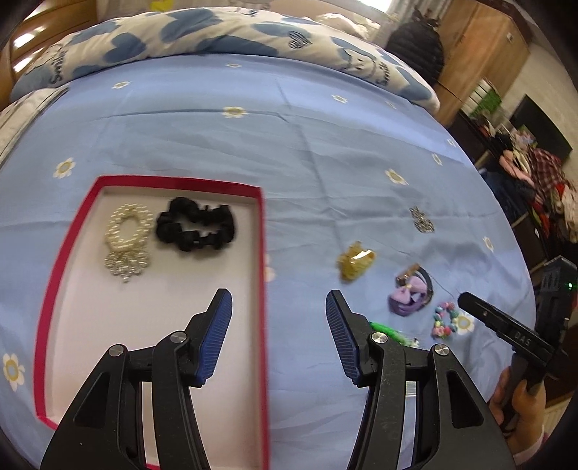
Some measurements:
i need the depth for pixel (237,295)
approx. 20.4 centimetres
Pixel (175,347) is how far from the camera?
approx. 7.2 centimetres
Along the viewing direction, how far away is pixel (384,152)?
approx. 43.0 centimetres
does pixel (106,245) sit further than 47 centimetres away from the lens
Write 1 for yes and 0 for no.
0
